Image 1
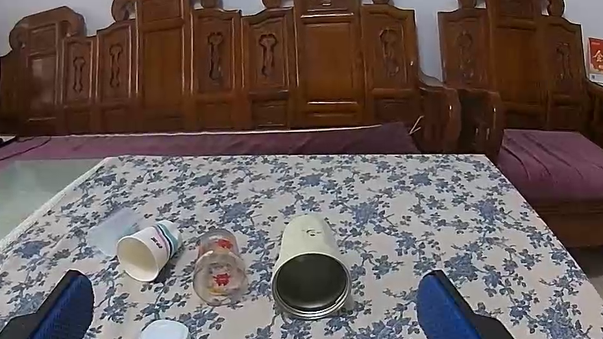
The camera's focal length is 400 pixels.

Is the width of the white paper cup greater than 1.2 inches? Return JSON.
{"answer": true}
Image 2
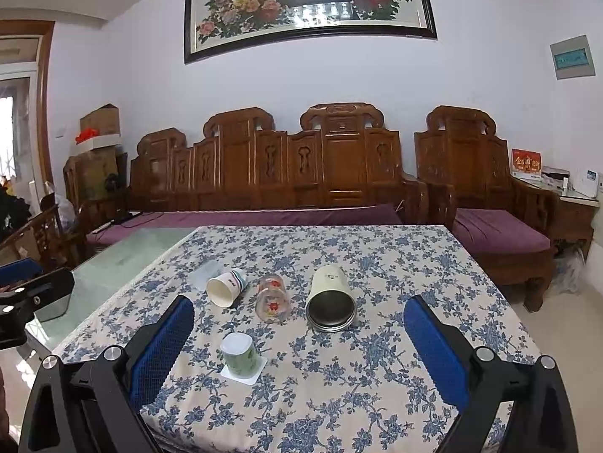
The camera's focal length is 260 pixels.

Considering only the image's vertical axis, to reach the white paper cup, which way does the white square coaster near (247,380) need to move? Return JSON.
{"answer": "up"}
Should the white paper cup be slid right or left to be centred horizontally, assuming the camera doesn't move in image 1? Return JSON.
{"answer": "right"}
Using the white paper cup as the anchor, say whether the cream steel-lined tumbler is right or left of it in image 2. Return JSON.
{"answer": "right"}
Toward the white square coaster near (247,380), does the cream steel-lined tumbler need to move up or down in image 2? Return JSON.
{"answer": "down"}
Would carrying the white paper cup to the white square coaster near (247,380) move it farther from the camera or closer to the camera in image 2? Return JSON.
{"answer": "closer"}
